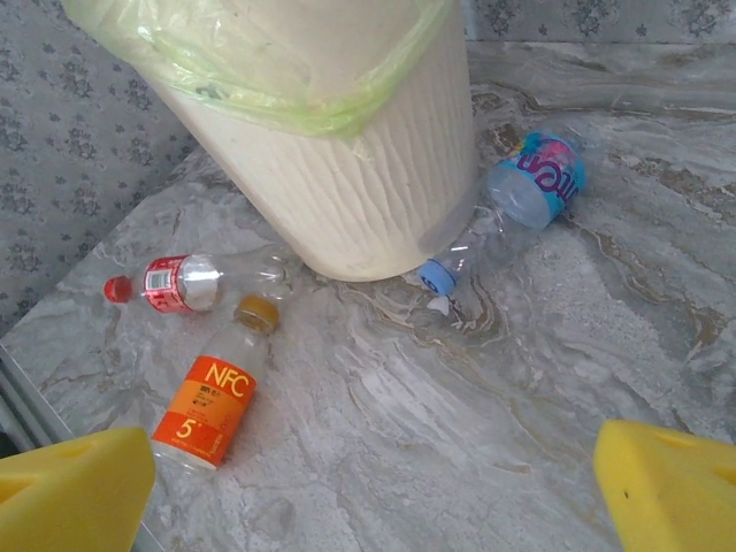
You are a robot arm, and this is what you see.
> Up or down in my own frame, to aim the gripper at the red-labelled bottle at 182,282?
down
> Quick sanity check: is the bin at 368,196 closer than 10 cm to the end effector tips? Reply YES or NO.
NO
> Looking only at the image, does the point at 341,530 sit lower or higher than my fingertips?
lower
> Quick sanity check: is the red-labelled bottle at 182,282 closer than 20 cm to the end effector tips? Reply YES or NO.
NO
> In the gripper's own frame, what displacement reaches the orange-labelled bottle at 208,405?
left by 12.9 cm / down by 17.4 cm / forward by 21.1 cm
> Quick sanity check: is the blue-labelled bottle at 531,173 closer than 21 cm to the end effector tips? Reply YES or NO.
NO
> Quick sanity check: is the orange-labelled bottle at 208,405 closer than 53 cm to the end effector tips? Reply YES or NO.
YES
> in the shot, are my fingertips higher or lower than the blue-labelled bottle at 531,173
lower
